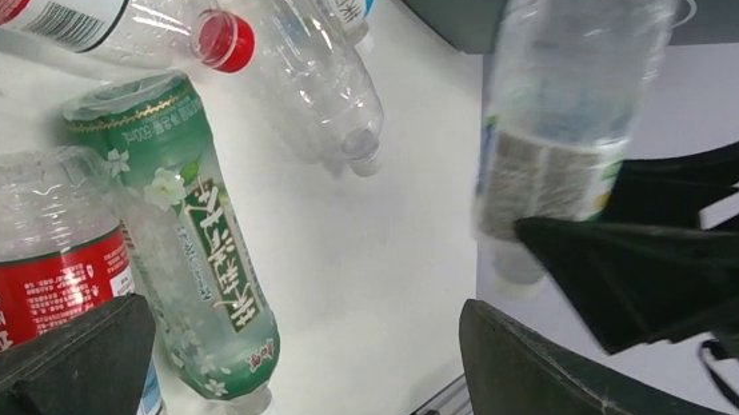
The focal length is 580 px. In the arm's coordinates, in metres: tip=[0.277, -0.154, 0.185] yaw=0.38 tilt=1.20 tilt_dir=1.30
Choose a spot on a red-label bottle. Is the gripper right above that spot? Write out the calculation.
Red-label bottle: pixel (48, 279)
Spot straight below the gripper: (28, 276)
Gap right in the image ≈ 0.006 m
Gap up in the image ≈ -0.001 m
Image right, in the arm's axes = (cos(yaw), sin(yaw)) = (cos(0.38), sin(0.38)) = (0.929, 0.371)
Image up, in the arm's axes = (-sin(yaw), cos(yaw)) = (-0.371, 0.929)
Move = gap right × image right + gap up × image up = 0.006 × (0.929, 0.371) + (-0.001) × (-0.371, 0.929) = (0.006, 0.001) m
Target = tip + move = (0.277, -0.154) + (0.006, 0.001) = (0.283, -0.153) m
Length of the move = √(0.006² + 0.001²) = 0.006 m
Lined up (within 0.02 m)? 0.006 < 0.02, so yes
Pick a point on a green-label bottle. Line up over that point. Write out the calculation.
Green-label bottle: pixel (190, 252)
Spot straight below the gripper: (28, 276)
Gap right in the image ≈ 0.083 m
Gap up in the image ≈ 0.005 m
Image right, in the arm's axes = (cos(yaw), sin(yaw)) = (cos(0.38), sin(0.38)) = (0.929, 0.371)
Image up, in the arm's axes = (-sin(yaw), cos(yaw)) = (-0.371, 0.929)
Move = gap right × image right + gap up × image up = 0.083 × (0.929, 0.371) + 0.005 × (-0.371, 0.929) = (0.075, 0.035) m
Target = tip + move = (0.277, -0.154) + (0.075, 0.035) = (0.352, -0.119) m
Length of the move = √(0.075² + 0.035²) = 0.083 m
Already lined up (within 0.02 m)? 0.083 ≥ 0.02, so no
